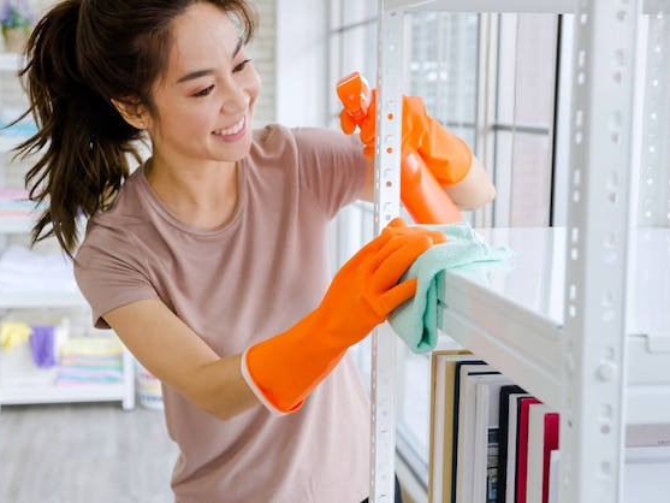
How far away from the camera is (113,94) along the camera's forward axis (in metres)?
1.56

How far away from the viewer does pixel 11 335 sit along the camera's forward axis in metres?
4.36

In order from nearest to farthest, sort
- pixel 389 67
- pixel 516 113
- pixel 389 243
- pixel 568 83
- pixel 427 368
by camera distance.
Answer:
pixel 389 243 → pixel 389 67 → pixel 568 83 → pixel 516 113 → pixel 427 368

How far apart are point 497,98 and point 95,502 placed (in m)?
2.02

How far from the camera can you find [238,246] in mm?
1590

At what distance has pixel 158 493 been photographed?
11.4 feet

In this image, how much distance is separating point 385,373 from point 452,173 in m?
0.45

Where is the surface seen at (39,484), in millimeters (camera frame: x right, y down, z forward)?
(-1100, 865, 3540)

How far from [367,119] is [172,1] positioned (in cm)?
38

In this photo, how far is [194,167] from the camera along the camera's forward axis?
157cm

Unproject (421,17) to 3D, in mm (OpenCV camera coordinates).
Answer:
(317, -858, 3510)

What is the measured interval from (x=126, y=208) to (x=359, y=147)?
15.8 inches

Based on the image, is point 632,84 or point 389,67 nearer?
point 632,84

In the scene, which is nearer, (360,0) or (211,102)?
(211,102)

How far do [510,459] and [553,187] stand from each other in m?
1.17

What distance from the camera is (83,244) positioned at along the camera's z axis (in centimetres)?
152

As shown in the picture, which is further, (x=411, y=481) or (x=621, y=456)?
(x=411, y=481)

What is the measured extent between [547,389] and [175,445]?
3490 mm

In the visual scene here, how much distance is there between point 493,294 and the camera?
2.31 ft

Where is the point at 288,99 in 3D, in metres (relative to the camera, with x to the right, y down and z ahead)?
(-0.24, -0.78, 4.92)

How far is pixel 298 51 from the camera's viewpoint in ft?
16.1

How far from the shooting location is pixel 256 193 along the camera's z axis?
163cm

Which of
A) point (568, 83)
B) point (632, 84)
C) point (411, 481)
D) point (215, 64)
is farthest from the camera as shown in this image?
point (411, 481)
